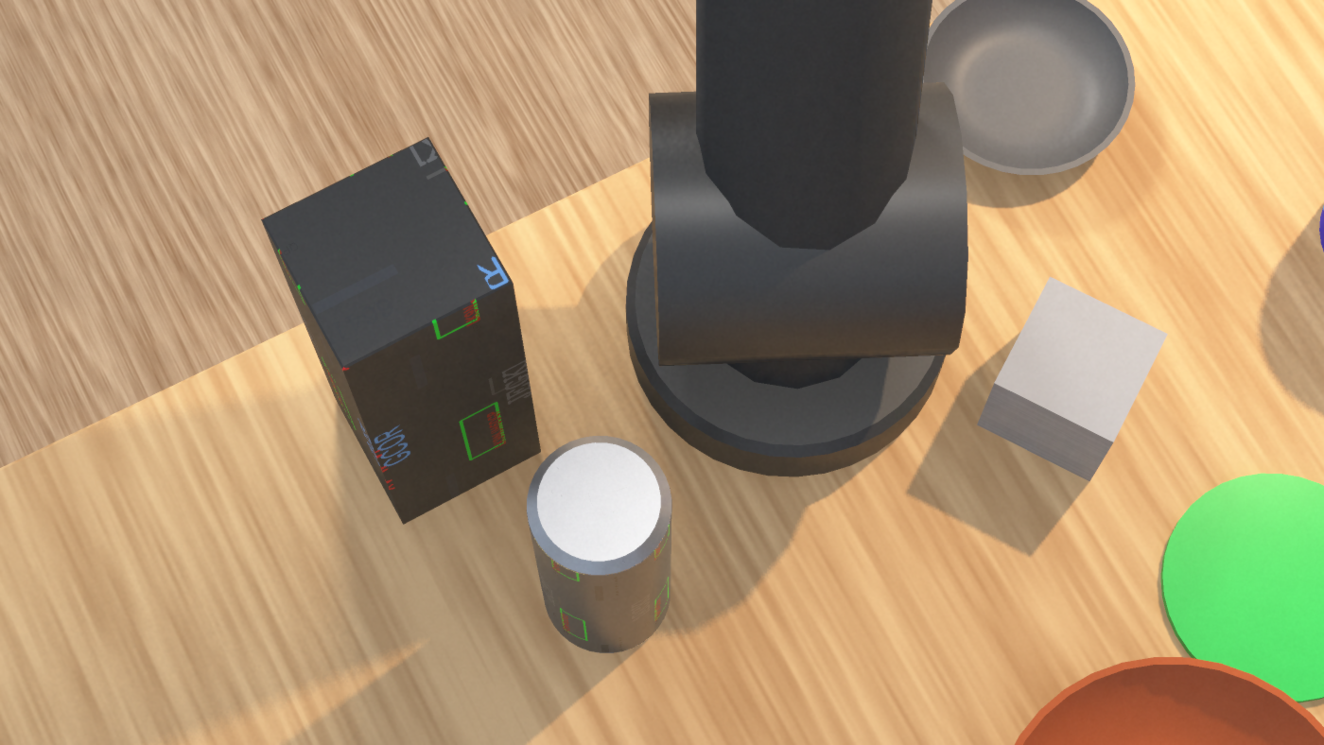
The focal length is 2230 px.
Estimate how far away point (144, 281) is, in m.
1.727
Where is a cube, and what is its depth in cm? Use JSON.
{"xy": [1071, 378], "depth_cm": 91.3}
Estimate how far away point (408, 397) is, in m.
0.822
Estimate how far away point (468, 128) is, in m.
1.772
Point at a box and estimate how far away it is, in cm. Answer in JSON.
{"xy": [411, 326], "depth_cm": 77.2}
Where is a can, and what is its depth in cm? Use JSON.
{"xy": [602, 542], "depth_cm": 80.6}
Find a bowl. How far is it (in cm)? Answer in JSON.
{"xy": [1032, 80], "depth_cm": 101.5}
